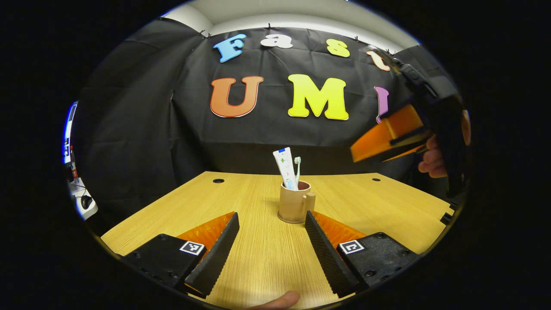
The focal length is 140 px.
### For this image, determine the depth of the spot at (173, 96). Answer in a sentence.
The photo places the spot at (173, 96) at a depth of 55.1 cm.

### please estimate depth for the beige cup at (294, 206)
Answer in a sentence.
Seen from the camera, the beige cup at (294, 206) lies at a depth of 29.2 cm.

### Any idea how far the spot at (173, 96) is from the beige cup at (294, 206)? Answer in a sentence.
The estimated distance from the beige cup at (294, 206) to the spot at (173, 96) is 84.3 cm.

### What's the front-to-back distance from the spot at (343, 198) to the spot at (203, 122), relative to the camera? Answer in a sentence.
The front-to-back separation from the spot at (343, 198) back to the spot at (203, 122) is 20.4 cm.

